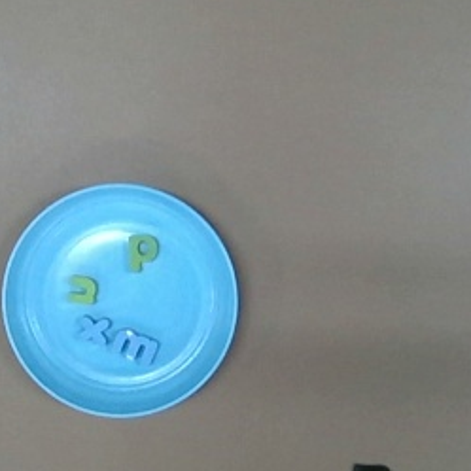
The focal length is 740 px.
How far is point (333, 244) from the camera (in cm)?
64.2
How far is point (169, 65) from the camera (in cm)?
63.3
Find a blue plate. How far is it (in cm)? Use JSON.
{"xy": [122, 282], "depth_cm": 64.0}
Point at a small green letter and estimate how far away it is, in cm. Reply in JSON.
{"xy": [142, 244], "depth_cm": 63.6}
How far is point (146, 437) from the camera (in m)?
0.654
